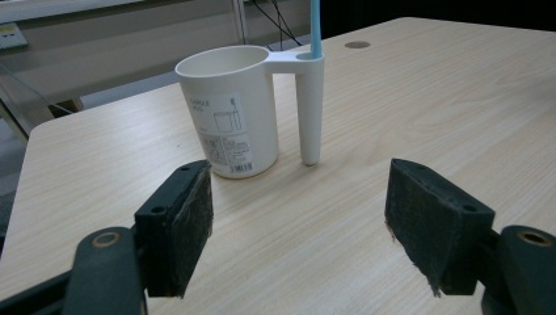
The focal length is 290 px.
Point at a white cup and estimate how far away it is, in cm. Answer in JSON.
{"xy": [224, 75], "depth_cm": 18.9}
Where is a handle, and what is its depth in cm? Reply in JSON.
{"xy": [286, 62], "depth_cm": 19.7}
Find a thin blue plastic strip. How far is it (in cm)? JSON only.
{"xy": [315, 24], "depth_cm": 19.5}
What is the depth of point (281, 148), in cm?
28.1
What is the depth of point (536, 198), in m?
0.201
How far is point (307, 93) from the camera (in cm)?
20.5
